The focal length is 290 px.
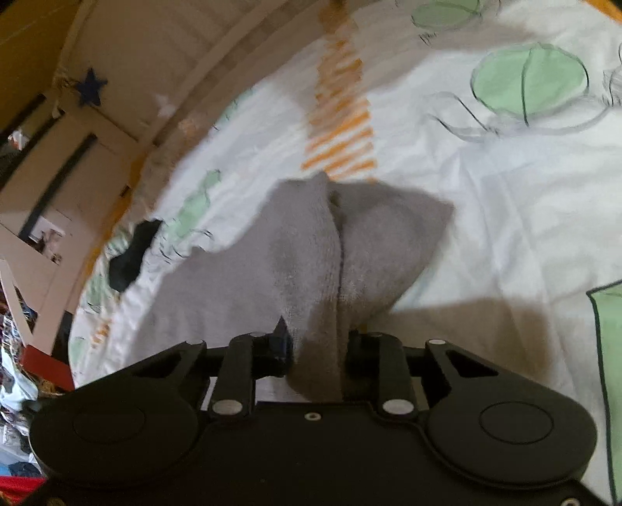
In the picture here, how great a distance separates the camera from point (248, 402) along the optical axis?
0.058 meters

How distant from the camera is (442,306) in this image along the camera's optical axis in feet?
0.414

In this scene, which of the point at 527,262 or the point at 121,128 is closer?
the point at 527,262

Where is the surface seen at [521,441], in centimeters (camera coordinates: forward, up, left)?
(3.7, -3.7, -4.1)

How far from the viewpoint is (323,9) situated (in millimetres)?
739

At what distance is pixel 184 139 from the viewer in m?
1.171

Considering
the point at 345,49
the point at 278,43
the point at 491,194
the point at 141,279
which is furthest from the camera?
the point at 278,43

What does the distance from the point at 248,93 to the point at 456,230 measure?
83.5 centimetres

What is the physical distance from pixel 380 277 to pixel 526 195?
90 mm

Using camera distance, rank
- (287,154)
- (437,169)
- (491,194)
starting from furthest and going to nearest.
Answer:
(287,154) > (437,169) > (491,194)

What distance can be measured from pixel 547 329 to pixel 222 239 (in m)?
0.379

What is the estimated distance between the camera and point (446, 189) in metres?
0.166

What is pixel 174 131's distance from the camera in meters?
1.228

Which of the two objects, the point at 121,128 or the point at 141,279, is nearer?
the point at 141,279

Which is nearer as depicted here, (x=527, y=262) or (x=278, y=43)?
(x=527, y=262)

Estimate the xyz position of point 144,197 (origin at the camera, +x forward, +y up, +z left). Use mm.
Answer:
(1026, 239, 704)

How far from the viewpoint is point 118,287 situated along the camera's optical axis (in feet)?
2.428

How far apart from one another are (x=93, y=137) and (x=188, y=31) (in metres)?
0.794

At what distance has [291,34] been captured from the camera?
0.829m

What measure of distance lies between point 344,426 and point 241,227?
332 mm

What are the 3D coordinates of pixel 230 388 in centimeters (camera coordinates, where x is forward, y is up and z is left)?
(6.3, -3.2, 2.1)

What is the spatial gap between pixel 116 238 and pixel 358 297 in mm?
1178

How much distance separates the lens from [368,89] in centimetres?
31.3
